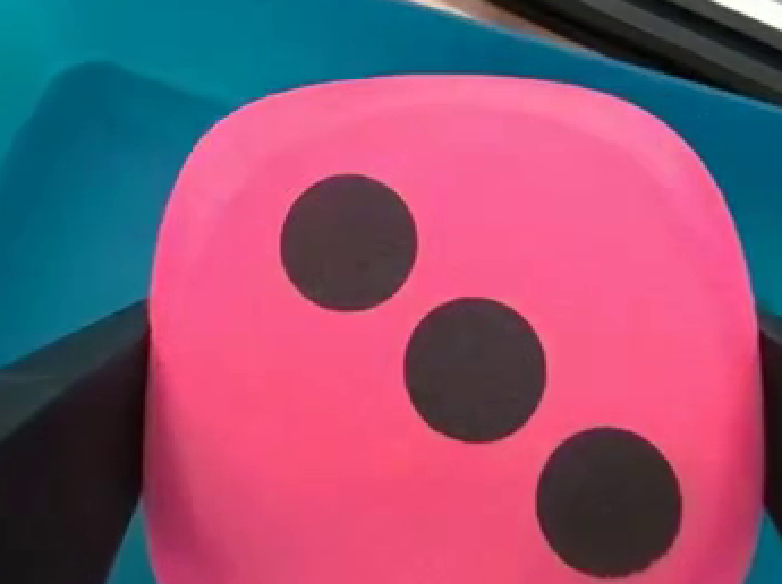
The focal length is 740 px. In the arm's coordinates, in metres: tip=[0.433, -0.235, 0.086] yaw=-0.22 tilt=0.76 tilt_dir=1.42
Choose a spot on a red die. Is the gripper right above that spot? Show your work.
Red die: at (456, 365)
Where the gripper would land: (445, 324)
Gap right in the picture ≈ 0.000 m
Gap up in the picture ≈ -0.010 m
Picture right, in the arm's axes = (cos(yaw), sin(yaw)) = (cos(-0.22), sin(-0.22)) = (0.976, -0.218)
Picture up, in the arm's axes = (-sin(yaw), cos(yaw)) = (0.218, 0.976)
Move = gap right × picture right + gap up × picture up = 0.000 × (0.976, -0.218) + (-0.010) × (0.218, 0.976) = (-0.002, -0.010) m
New position = tip + move = (0.433, -0.235) + (-0.002, -0.010) = (0.431, -0.245) m
Distance to move = √((-0.002)² + (-0.010)²) = 0.010 m
Lined up (within 0.02 m)? 0.010 < 0.02, so yes
